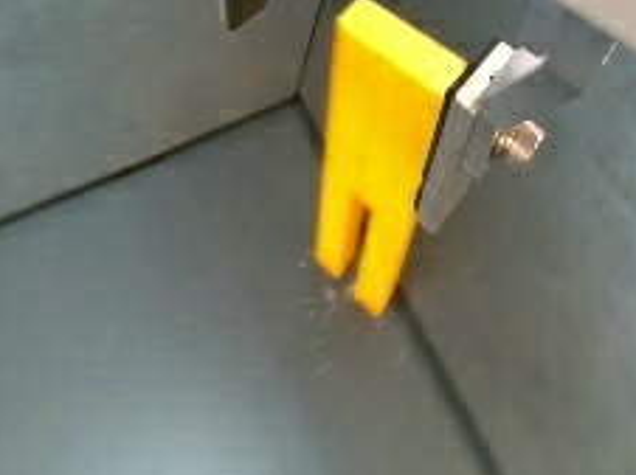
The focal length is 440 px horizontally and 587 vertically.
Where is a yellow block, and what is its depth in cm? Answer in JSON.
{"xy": [389, 82], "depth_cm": 18.6}
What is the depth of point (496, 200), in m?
0.259
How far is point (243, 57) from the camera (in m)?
0.350
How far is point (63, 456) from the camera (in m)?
0.241
